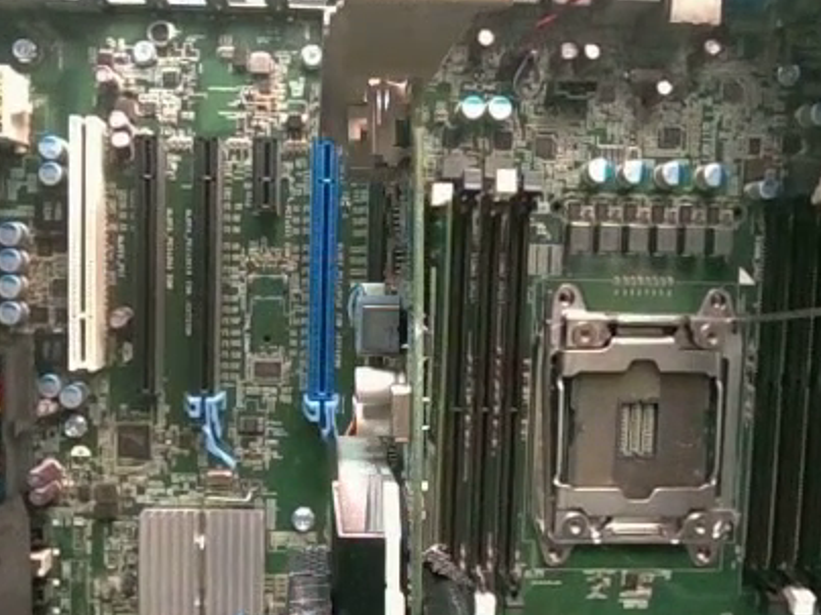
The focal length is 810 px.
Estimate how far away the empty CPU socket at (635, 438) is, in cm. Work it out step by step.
Physical size ≈ 8.4 cm
Endpoints: (631, 543), (641, 314)
Size in pixels = √((641 - 631)² + (543 - 314)²) = 229 px
Distance = focal length × physical size / size in pixels = 810 × 8.4 / 229 = 29.7 cm
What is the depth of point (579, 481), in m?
0.29
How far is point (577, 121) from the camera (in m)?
0.28
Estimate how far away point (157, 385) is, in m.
0.28
